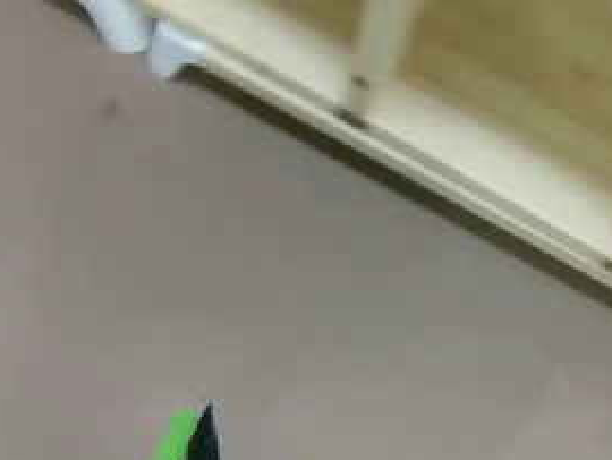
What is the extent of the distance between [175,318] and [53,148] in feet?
0.475

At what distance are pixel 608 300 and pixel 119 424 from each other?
13.15 inches

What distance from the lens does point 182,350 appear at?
1.653 ft

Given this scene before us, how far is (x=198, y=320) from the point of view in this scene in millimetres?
512

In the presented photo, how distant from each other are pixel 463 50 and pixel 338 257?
156mm

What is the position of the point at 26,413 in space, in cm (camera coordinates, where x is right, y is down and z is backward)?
(-17.4, 11.2, -48.0)

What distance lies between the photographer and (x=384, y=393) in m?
0.506

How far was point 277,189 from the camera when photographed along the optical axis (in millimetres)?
546

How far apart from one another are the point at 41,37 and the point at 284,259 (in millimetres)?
242

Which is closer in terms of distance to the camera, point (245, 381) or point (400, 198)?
point (245, 381)

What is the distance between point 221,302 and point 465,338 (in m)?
0.158

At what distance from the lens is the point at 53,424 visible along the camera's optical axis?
0.480 meters

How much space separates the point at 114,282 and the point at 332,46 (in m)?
0.202

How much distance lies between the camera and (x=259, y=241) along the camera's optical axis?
532mm

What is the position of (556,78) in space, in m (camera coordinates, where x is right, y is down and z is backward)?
(0.163, -0.100, -0.517)

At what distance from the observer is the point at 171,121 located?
1.822ft

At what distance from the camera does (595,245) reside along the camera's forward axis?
481 mm

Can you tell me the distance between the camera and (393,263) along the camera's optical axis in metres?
0.535

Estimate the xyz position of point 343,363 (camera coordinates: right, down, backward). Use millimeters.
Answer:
(22, 84, -510)
